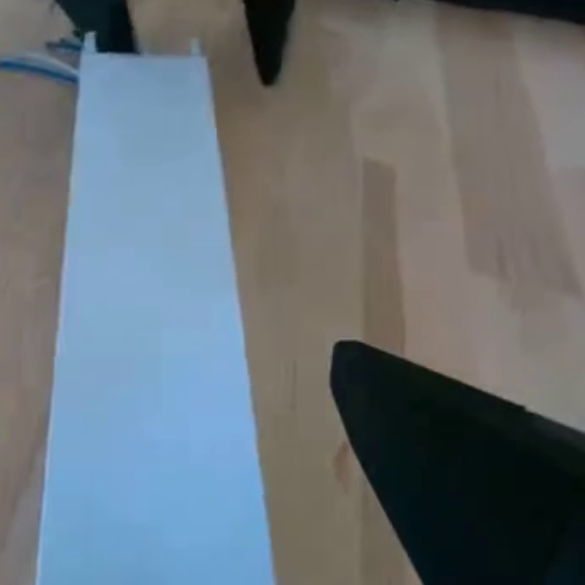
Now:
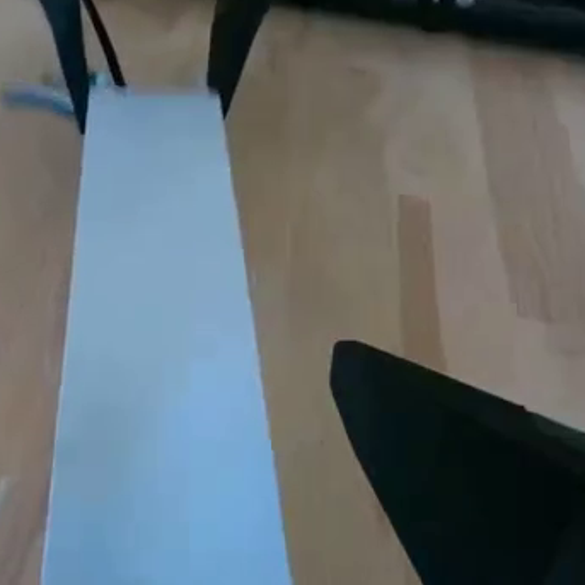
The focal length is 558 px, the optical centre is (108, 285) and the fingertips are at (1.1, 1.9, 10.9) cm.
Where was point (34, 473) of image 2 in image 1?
[21, 437]
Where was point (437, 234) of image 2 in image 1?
[400, 197]
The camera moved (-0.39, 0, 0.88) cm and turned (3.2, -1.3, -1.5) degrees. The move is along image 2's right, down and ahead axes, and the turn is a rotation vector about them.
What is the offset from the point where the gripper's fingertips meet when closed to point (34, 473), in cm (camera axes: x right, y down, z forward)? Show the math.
Match in image 1: (21, 437)
Lens distortion: small
Without the rotation = (21, 437) rotated by (-3.2, 1.3, 1.5) degrees = (28, 468)
Shift in x = 28 - 34 = -6 px, too small to triangulate
Depth: about 17.3 cm
Right of the camera = (x - centre x) * depth / focal length = (34 - 108) * 17.3 / 558 = -2.3 cm
Down from the camera = (y - centre y) * depth / focal length = (473 - 285) * 17.3 / 558 = 5.8 cm
Offset = (right, down, depth) - fingertips = (-2.3, 5.8, 17.3) - (1.1, 1.9, 10.9) = (-3.4, 3.9, 6.4) cm
Between the fingers? no
